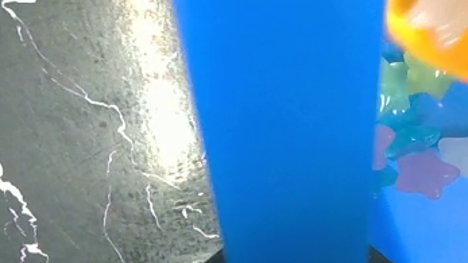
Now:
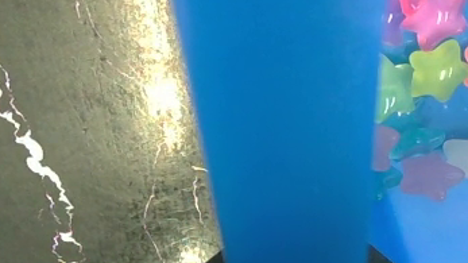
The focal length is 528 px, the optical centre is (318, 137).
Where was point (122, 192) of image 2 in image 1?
[80, 201]
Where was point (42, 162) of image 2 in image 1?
[2, 178]
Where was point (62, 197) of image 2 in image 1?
[25, 210]
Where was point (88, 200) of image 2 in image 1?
[49, 211]
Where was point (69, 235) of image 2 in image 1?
[35, 246]
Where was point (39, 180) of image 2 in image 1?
[2, 195]
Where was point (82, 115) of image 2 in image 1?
[35, 131]
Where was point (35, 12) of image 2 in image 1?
out of view
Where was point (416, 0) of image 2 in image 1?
out of view
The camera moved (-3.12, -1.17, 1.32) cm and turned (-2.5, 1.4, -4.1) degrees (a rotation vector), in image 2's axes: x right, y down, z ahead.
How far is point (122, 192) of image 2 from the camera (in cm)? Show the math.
In image 1: (80, 201)
Lens distortion: small
With the camera's turn undone = (80, 201) rotated by (2.5, -1.4, 4.1) degrees = (62, 161)
Shift in x = 62 - 122 = -60 px
Pixels from centre = 62 - 318 = -256 px
Depth = (focal length * move right - pixels from centre * move ahead) / shift = (528 * (-3.12) - (-256) * 1.32) / (-60) = (-1647.36 - (-337.92)) / (-60) = -1309.44 / (-60) = 21.8 cm
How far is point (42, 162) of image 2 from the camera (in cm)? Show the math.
In image 1: (2, 178)
Lens distortion: small
With the camera's turn undone = (2, 178) rotated by (2.5, -1.4, 4.1) degrees = (-17, 132)
Shift in x = -17 - 42 = -59 px
Pixels from centre = -17 - 318 = -335 px
Depth = (focal length * move right - pixels from centre * move ahead) / shift = (528 * (-3.12) - (-335) * 1.32) / (-59) = (-1647.36 - (-442.2)) / (-59) = -1205.16 / (-59) = 20.4 cm
